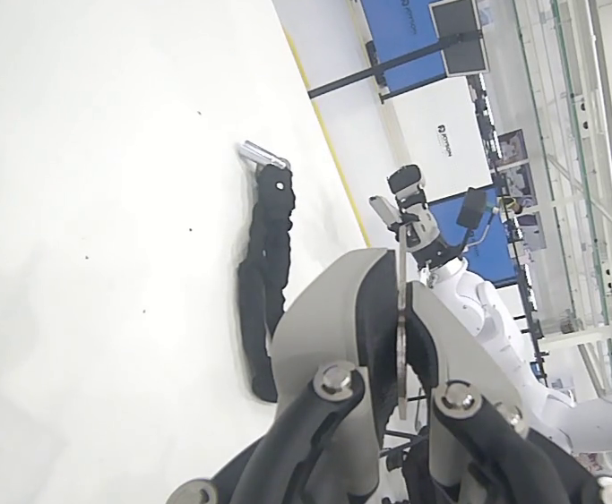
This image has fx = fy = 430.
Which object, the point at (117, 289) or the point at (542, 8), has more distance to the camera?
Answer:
The point at (542, 8)
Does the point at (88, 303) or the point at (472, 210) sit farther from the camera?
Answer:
The point at (472, 210)
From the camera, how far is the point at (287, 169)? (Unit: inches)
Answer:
~20.1 inches
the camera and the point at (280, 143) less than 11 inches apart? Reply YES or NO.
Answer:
NO
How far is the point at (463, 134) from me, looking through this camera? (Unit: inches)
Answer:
~165.1 inches
